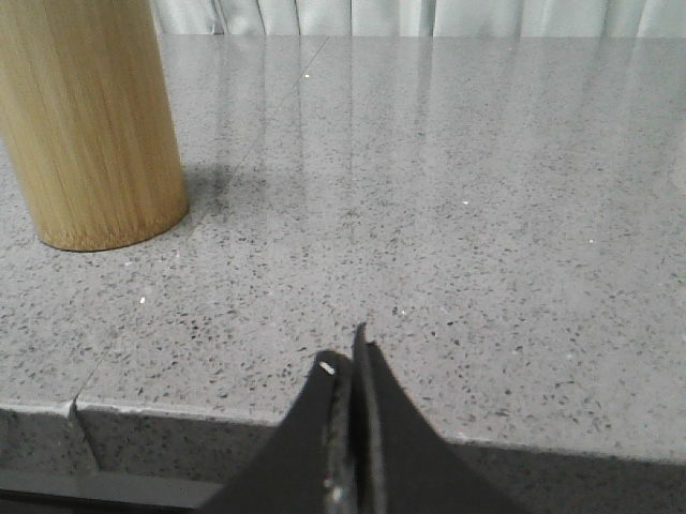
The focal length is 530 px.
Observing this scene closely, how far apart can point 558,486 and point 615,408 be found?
0.033 meters

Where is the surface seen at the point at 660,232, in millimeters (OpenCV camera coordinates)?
(167, -6, 276)

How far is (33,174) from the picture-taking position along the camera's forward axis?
9.83 inches

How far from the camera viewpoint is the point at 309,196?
1.048 feet

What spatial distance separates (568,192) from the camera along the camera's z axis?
317 mm

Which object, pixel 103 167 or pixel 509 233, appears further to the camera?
pixel 509 233

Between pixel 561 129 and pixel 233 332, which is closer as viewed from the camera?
pixel 233 332

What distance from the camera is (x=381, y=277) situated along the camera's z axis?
247mm

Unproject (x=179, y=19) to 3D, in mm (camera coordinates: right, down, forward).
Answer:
(-221, -311, 736)

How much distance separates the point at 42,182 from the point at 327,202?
0.480 feet

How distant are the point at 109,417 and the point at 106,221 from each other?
0.111 metres

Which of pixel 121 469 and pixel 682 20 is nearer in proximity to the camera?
pixel 121 469

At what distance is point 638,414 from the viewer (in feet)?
0.588

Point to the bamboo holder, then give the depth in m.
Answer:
(87, 119), 0.238 m

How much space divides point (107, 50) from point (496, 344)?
20.5 centimetres

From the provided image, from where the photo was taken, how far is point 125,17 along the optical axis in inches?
9.20

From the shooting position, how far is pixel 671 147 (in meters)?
0.373

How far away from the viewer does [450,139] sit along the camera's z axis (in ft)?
1.288
